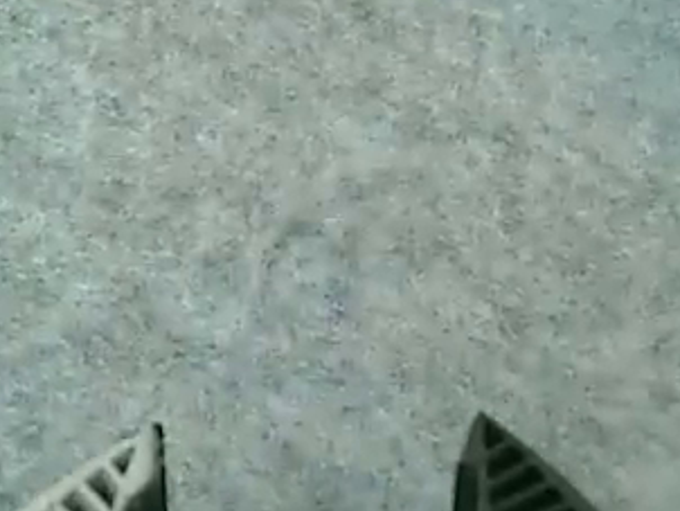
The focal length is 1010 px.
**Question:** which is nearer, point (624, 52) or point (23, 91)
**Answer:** point (23, 91)

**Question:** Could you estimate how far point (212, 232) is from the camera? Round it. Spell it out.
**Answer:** twenty centimetres

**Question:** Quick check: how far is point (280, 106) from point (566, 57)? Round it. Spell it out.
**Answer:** seven centimetres

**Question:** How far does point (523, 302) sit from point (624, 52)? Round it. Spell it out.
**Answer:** seven centimetres

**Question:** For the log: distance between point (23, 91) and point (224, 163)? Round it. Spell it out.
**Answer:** four centimetres

